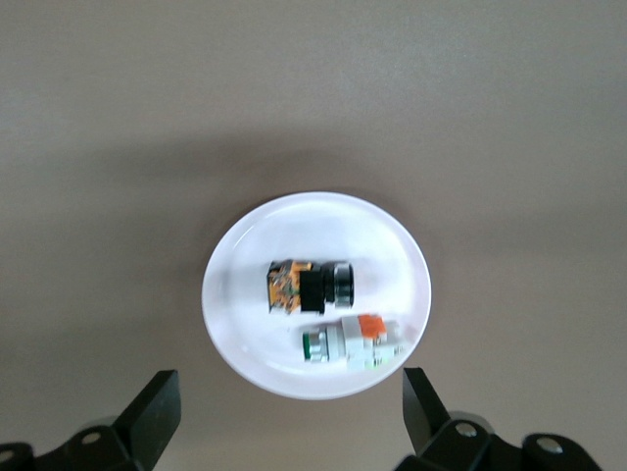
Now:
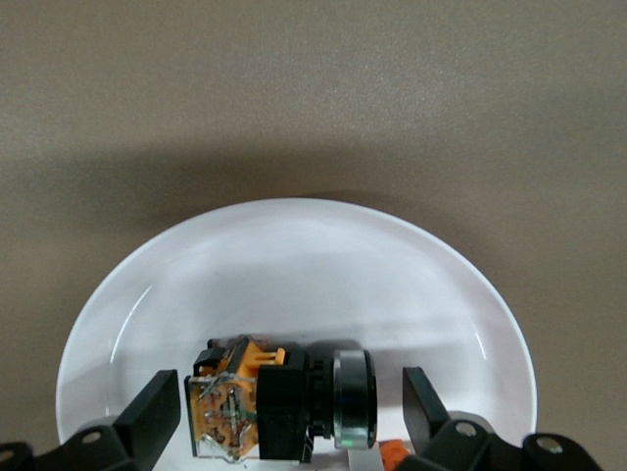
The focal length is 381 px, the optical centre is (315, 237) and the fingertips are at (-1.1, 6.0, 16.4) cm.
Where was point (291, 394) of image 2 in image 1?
[315, 281]
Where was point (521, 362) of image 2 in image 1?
[423, 269]
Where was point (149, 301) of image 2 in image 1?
[244, 242]
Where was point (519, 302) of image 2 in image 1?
[426, 241]
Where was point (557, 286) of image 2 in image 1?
[444, 232]
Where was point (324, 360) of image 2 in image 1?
[329, 268]
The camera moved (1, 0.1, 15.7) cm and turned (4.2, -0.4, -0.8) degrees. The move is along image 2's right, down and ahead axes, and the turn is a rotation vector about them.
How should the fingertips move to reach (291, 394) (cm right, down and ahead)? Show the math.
In image 1: (315, 281)
Lens distortion: small
With the camera's turn undone = (315, 281) rotated by (-4.2, 0.4, 0.8) degrees = (317, 310)
Shift in y = 310 - 394 = -84 px
Pixels from centre = 310 - 237 = 73 px
Depth = (focal length * move down - pixels from centre * move ahead) / shift = (381 * 0.1 - 73 * 15.7) / (-84) = (38.1 - 1146.1) / (-84) = -1108 / (-84) = 13.2 cm
Right of the camera = (x - centre x) * depth / focal length = (291 - 315) * 13.2 / 381 = -0.8 cm
Down from the camera = (y - centre y) * depth / focal length = (394 - 237) * 13.2 / 381 = 5.4 cm
Offset = (right, down, depth) - fingertips = (-0.8, 5.4, 13.2) - (-1.1, 6.0, 16.4) = (0.3, -0.6, -3.2) cm
Would closing now pinch that exact spot? maybe
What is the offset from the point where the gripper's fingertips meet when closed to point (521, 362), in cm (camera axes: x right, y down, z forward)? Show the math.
In image 1: (423, 269)
Lens distortion: small
With the camera's turn undone = (423, 269) rotated by (-4.2, 0.4, 0.8) degrees = (426, 299)
Shift in x = 426 - 521 = -95 px
Pixels from centre = 426 - 315 = 111 px
Depth = (focal length * move right - pixels from centre * move ahead) / shift = (381 * 1 - 111 * 15.7) / (-95) = (381 - 1742.7) / (-95) = -1361.7 / (-95) = 14.3 cm
Right of the camera = (x - centre x) * depth / focal length = (521 - 315) * 14.3 / 381 = 7.7 cm
Down from the camera = (y - centre y) * depth / focal length = (362 - 237) * 14.3 / 381 = 4.7 cm
Offset = (right, down, depth) - fingertips = (7.7, 4.7, 14.3) - (-1.1, 6.0, 16.4) = (8.8, -1.3, -2.1) cm
Would closing now pinch that exact spot? no
